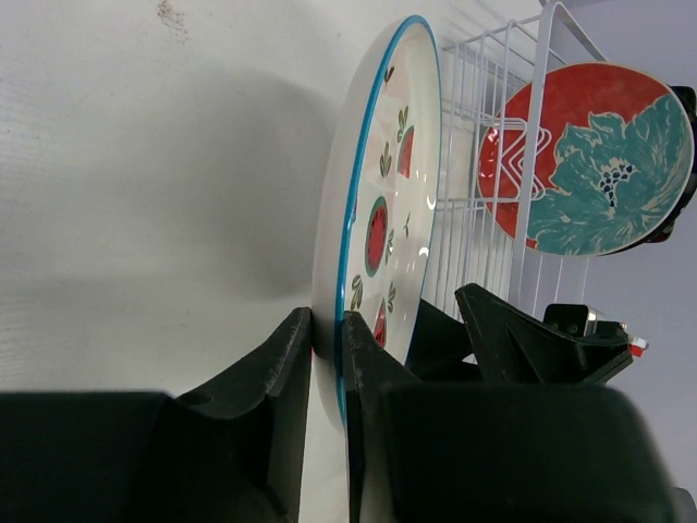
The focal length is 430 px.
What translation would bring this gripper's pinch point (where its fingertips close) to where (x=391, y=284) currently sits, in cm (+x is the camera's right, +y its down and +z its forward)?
(3.3, -0.7, 9.9)

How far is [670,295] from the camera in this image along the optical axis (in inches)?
25.19

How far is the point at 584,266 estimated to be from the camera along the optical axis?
2.330ft

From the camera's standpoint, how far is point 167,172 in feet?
0.791

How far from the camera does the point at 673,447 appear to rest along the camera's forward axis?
25.23 inches

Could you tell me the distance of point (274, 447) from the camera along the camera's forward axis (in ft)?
0.229

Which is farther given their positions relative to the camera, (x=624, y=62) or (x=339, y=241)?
(x=624, y=62)

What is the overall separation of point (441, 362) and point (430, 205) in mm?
124

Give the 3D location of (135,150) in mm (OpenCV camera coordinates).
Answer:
(-111, -62, 225)

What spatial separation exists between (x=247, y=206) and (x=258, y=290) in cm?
6.1

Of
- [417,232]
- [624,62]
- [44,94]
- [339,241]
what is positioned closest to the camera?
[339,241]

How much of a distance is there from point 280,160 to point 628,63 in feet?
2.182

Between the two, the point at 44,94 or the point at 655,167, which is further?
the point at 655,167

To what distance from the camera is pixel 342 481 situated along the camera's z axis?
0.435 meters

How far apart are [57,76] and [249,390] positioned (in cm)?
19.7

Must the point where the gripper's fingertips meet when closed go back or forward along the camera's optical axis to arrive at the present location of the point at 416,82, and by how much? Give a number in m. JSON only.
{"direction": "forward", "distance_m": 0.062}

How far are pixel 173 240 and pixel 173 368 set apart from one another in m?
0.081

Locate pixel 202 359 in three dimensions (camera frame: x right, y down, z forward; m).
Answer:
(-0.094, 0.060, 0.280)

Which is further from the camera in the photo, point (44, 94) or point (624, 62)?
point (624, 62)

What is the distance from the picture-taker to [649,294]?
2.150 ft

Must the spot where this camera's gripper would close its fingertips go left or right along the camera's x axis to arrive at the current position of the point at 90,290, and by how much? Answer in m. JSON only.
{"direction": "left", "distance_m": 0.127}

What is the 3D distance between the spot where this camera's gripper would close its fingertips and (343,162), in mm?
53

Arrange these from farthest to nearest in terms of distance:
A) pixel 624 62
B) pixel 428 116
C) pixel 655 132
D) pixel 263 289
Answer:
1. pixel 624 62
2. pixel 655 132
3. pixel 263 289
4. pixel 428 116

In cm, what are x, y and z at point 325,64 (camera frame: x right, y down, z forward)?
(-1.5, -15.2, 31.7)

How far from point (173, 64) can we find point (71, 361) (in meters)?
0.168

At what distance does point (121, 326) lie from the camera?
0.235 metres

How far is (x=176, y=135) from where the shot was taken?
9.50 inches
